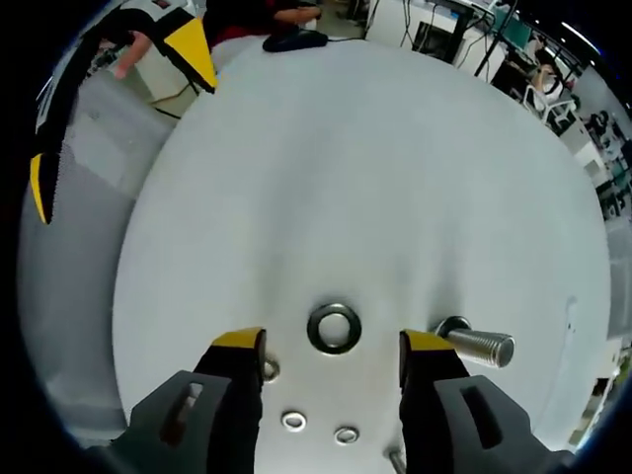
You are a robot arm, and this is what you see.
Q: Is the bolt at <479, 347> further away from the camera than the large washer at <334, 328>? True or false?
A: false
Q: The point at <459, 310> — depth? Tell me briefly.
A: The depth of the point at <459, 310> is 132 millimeters.
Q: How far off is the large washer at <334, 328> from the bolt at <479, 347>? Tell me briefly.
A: The distance of the bolt at <479, 347> from the large washer at <334, 328> is about 92 millimeters.
